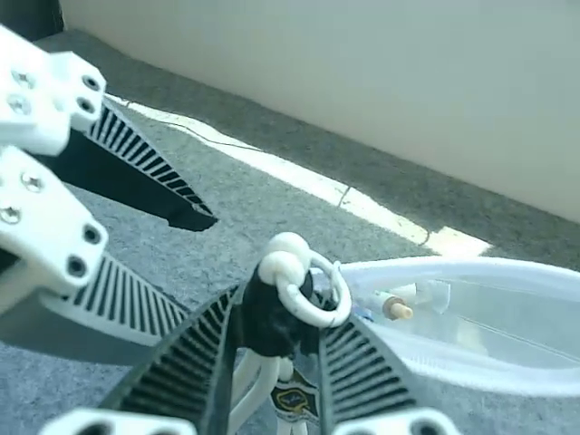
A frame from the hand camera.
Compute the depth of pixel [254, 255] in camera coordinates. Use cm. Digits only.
36.0
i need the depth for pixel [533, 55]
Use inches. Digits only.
15.5
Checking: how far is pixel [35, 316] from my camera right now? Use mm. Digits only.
98
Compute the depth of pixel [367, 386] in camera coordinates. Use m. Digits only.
0.084
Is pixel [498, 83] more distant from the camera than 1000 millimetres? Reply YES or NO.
NO
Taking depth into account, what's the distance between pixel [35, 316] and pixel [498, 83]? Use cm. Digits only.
44.9
